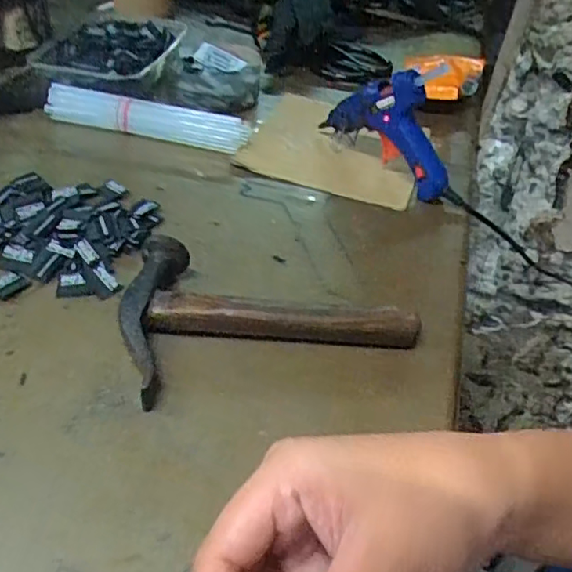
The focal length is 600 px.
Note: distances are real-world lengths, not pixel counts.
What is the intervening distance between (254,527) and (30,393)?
200 mm

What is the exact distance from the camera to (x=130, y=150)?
0.56 metres

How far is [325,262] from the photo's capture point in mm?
446

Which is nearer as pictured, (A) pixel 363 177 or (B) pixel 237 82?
(A) pixel 363 177

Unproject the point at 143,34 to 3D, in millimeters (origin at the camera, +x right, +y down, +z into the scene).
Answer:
(-165, -292, 691)

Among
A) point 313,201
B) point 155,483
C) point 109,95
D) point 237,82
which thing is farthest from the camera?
point 237,82

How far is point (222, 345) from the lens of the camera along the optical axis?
1.231 ft

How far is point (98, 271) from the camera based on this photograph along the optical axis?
1.344ft

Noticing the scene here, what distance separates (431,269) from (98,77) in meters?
0.37

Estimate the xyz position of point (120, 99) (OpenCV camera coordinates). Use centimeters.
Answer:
(-15.5, -17.4, 55.7)

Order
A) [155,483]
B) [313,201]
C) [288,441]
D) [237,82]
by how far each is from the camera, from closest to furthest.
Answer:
[288,441]
[155,483]
[313,201]
[237,82]

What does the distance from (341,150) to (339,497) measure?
1.419ft

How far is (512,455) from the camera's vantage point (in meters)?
0.21

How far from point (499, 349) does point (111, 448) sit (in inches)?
18.45

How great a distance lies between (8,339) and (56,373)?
41 mm

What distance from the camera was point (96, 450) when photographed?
31.2 cm

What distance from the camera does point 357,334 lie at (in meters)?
0.38

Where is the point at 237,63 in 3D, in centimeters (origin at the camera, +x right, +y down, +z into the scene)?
(-5.4, -24.3, 65.1)

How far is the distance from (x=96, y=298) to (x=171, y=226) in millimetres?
95

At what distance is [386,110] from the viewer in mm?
513

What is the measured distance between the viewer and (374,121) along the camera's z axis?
0.53m

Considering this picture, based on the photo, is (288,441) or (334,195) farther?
(334,195)

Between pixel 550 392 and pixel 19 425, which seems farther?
pixel 550 392
